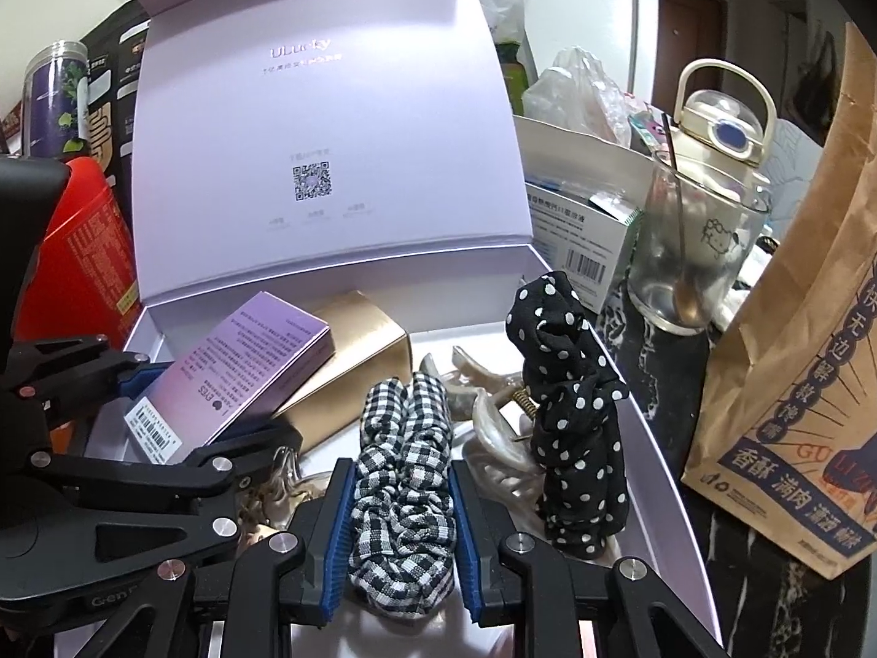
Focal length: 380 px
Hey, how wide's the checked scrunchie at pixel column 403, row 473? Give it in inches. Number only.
1.1
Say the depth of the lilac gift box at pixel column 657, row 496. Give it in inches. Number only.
4.0
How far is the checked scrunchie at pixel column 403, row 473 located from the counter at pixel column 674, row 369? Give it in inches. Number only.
7.8
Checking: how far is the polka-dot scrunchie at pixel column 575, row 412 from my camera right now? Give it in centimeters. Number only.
9.0
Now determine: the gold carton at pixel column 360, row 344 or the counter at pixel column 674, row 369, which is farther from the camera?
counter
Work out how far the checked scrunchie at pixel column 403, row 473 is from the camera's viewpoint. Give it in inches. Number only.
4.2
